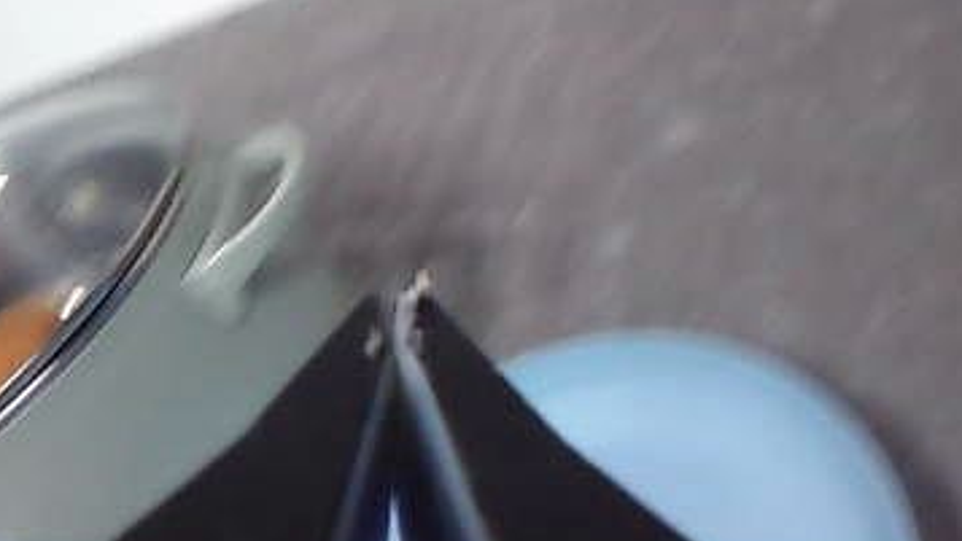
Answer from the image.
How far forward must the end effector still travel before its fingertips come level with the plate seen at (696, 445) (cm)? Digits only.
19.3

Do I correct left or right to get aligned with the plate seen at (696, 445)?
right

